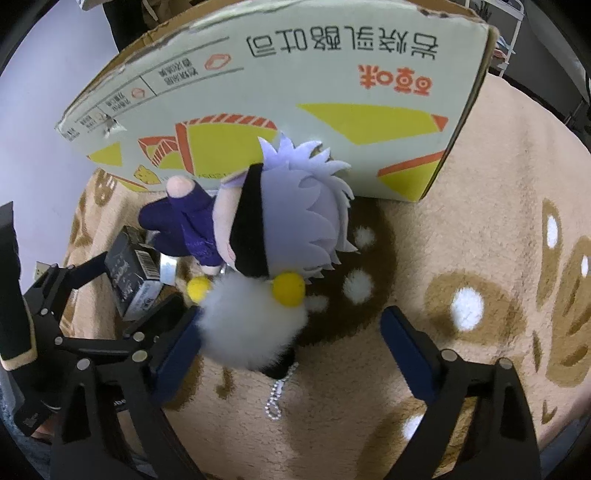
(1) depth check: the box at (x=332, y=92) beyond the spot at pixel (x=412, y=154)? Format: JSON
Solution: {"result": false}
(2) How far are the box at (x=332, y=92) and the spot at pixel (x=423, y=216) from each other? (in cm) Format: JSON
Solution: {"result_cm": 10}
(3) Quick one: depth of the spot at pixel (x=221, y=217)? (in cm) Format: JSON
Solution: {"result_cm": 10}
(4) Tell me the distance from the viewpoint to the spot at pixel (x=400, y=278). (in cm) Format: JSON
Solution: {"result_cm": 12}
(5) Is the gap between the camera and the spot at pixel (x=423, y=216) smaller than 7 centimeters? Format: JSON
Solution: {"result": false}
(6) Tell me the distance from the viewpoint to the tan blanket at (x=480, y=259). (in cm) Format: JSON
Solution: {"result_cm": 11}
